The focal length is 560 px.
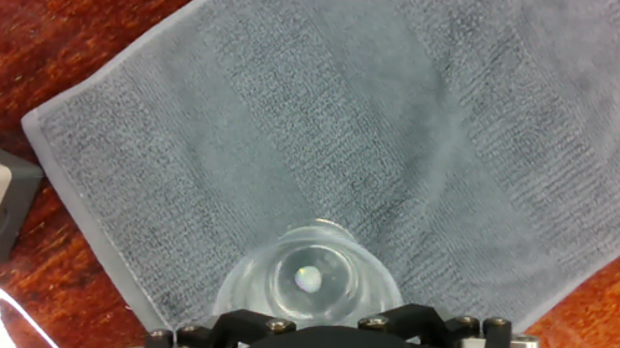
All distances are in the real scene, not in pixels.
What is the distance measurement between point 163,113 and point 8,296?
169mm

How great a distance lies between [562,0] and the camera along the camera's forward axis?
0.381 m

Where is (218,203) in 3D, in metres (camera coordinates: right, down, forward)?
(-0.064, 0.021, 0.393)

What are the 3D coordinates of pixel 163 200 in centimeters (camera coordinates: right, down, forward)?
(-10.2, 1.8, 39.3)

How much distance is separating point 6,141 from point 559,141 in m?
0.384

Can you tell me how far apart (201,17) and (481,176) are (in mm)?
223

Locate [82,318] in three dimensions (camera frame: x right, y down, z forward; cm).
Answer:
(-15.9, 10.2, 40.2)

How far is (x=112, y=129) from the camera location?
39.2 cm

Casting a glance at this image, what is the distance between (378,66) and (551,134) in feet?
0.425

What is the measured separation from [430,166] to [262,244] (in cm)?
13.0

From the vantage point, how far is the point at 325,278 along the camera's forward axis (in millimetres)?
379

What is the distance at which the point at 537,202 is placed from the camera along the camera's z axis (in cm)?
38.8

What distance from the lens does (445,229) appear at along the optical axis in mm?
390

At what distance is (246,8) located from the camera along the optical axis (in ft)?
1.263

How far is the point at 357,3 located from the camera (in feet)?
1.258

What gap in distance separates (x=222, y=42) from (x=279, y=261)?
0.506 feet

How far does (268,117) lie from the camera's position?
1.275 feet

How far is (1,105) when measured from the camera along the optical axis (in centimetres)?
39.6
